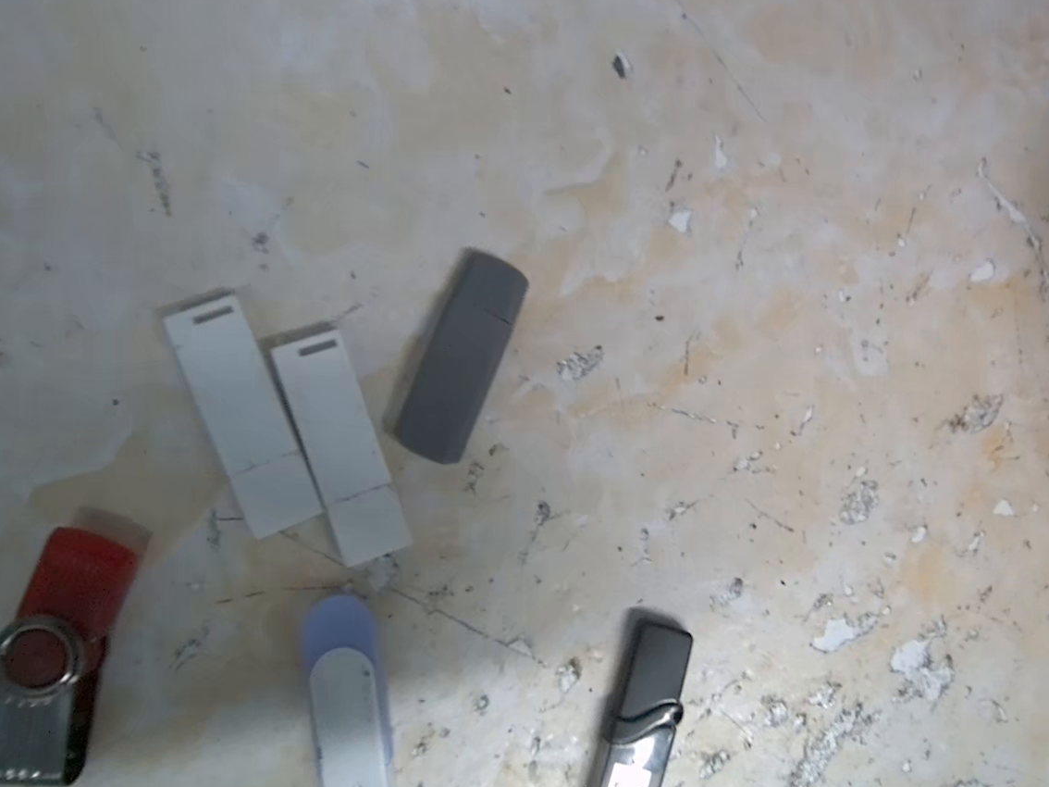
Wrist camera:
Q1. Distance of the white stick located at column 244, row 417 relative to the red swivel drive located at column 50, row 648? I need it in cm.
A1. 6.4 cm

Q2. Which is closest to the camera between the scratched beige table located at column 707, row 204 and the white stick located at column 244, row 417?
A2. the white stick

Q3. what's the real distance the dark grey drive located at column 637, row 718 to the pale blue slider drive located at column 346, row 704
I need it in cm.
A3. 7.6 cm

